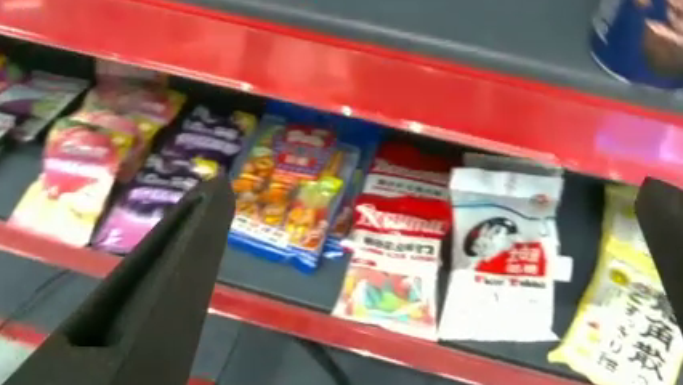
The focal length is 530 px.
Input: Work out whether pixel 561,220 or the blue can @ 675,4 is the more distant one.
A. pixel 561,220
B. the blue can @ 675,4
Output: A.
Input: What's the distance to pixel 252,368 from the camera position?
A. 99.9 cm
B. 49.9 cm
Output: A.
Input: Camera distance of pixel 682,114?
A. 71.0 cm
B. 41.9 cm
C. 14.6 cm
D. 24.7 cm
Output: D.
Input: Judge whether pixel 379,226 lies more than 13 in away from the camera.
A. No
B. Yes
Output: B.
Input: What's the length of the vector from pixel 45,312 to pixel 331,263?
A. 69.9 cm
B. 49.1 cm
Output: A.
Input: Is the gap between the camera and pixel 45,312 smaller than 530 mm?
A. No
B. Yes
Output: A.
